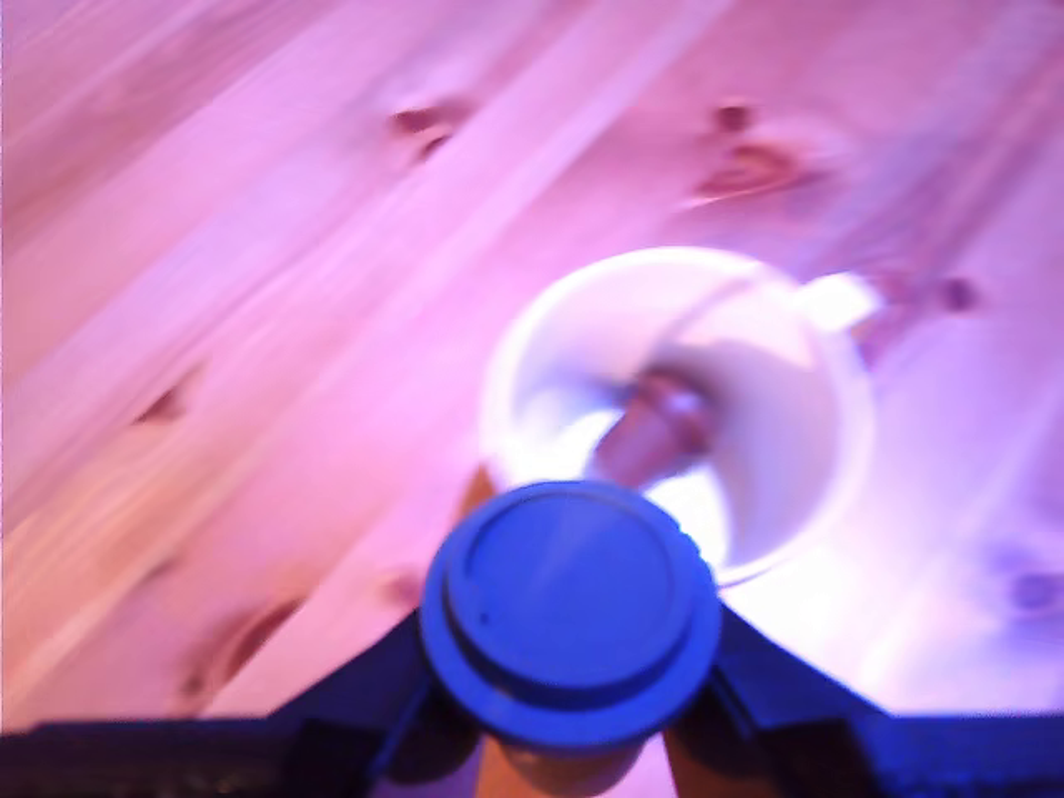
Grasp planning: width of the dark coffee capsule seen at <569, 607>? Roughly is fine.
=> 3 centimeters
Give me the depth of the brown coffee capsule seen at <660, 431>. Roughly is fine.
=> 22 centimeters
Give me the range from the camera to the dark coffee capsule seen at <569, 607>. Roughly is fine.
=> 8 centimeters
